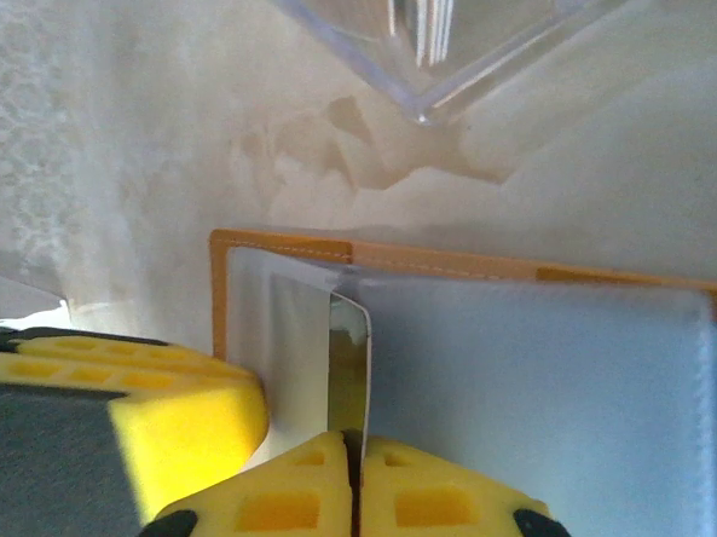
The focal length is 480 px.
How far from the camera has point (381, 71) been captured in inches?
3.78

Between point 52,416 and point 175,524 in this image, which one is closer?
point 175,524

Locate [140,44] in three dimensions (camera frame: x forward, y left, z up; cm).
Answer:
(16.8, 7.7, 8.0)

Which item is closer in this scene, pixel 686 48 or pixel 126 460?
pixel 686 48

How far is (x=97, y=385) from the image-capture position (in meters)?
0.100

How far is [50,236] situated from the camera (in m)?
0.290

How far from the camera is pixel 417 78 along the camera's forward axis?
90 millimetres

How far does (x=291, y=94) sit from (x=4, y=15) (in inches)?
11.43

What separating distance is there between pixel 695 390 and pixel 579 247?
0.082ft

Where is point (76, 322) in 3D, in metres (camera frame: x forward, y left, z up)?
(0.275, 0.166, -0.032)

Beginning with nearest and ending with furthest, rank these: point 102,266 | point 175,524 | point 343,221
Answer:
point 175,524 → point 343,221 → point 102,266

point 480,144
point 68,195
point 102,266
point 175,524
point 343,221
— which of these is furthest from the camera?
point 68,195

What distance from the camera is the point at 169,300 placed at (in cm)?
18.1

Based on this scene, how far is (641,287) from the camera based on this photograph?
2.66 inches

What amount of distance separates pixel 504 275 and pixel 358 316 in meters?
0.032

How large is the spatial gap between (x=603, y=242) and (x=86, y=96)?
0.742 feet

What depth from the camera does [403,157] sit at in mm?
95

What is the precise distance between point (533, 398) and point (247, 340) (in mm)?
87

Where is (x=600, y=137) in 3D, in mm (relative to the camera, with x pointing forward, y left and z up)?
(70, -35, 19)

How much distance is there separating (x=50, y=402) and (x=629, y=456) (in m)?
0.100

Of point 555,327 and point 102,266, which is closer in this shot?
point 555,327

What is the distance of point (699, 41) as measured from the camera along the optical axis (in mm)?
61

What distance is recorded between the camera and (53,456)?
0.088 meters
